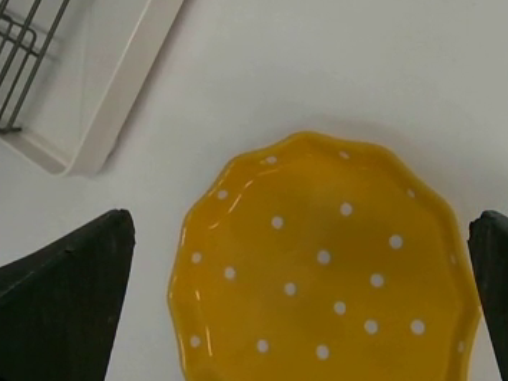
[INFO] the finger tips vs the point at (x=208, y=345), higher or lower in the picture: higher
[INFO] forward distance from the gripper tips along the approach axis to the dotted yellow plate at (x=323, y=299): 2.7 inches
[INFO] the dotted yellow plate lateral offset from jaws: 0.4 inches to the right
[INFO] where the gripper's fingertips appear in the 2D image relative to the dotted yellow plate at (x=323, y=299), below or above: above
